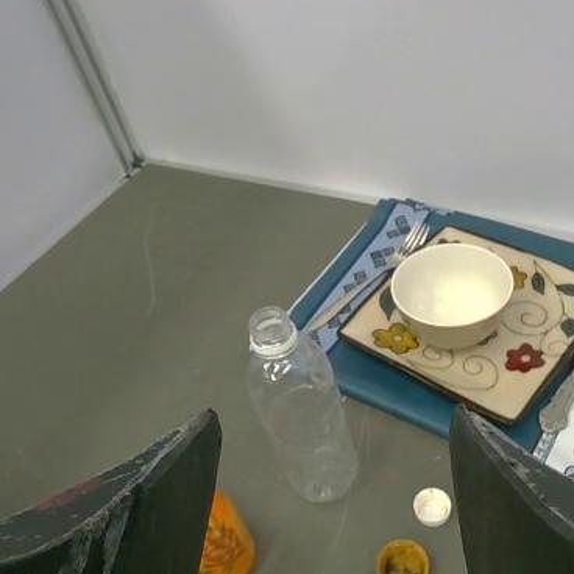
Q1. If the image were rotated 180 degrees, which side would the white cap at 432,507 be on, right or left?
A1. left

Q2. Scanning the image from right to left, would you reach the white cap at 432,507 before or after the gripper?
A2. before

